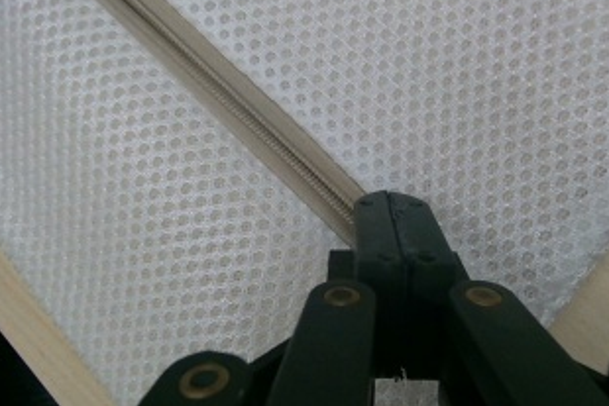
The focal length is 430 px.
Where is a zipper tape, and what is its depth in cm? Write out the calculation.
Pixel: (230, 95)
Opposite edges: (206, 107), (240, 72)
Span in pixels = √((240 - 206)² + (107 - 72)²) = 49 px
True span ≈ 1.4 cm
Distance = focal length · true span / span in pixels = 430 · 1.4 / 49 = 12.3 cm
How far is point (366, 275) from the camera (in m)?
0.071
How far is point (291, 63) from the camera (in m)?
0.120
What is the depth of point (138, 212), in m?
0.124
